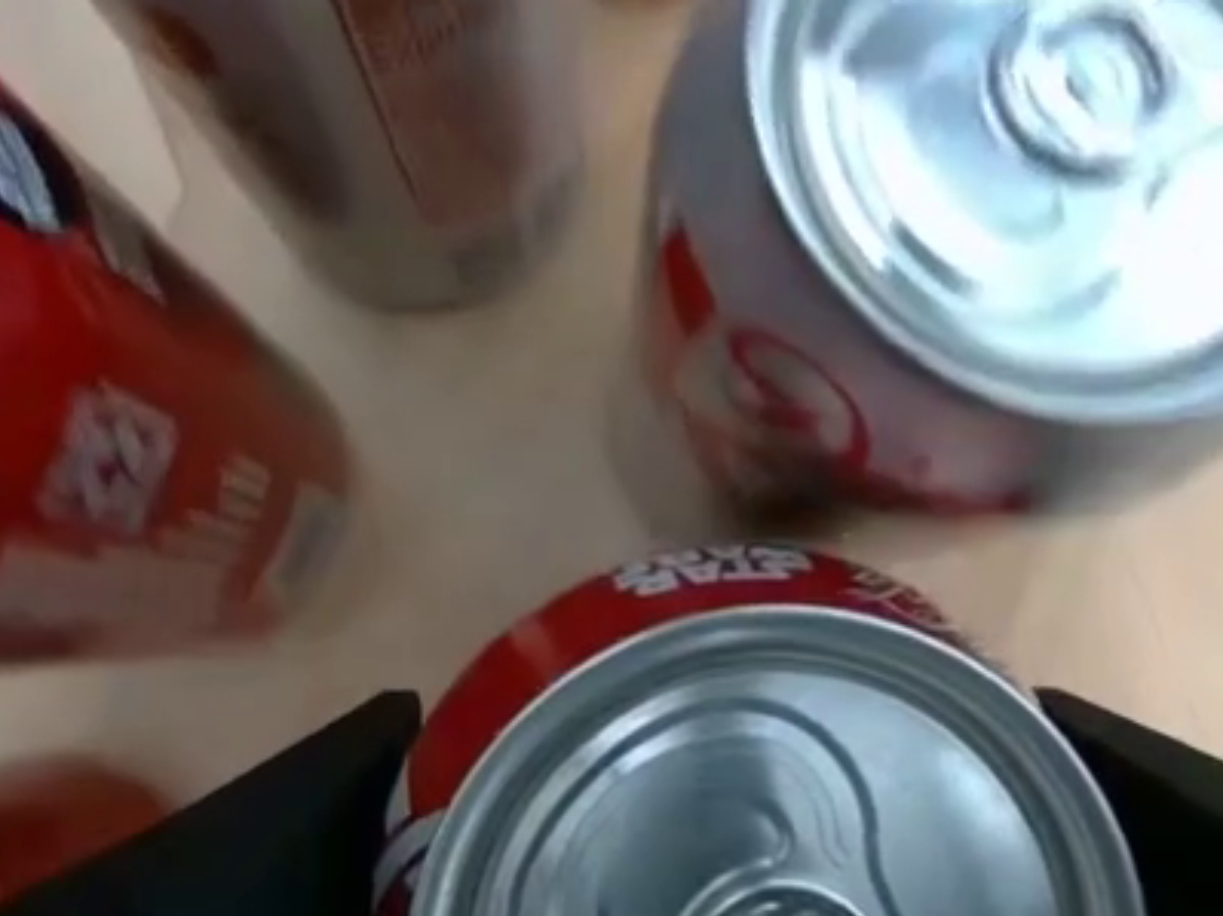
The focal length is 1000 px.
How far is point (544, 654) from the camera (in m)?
0.078
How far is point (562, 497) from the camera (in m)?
0.190
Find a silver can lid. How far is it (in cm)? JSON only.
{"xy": [780, 886], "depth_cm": 6.9}
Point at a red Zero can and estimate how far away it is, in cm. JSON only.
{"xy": [10, 461], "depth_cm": 8.3}
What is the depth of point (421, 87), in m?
0.120
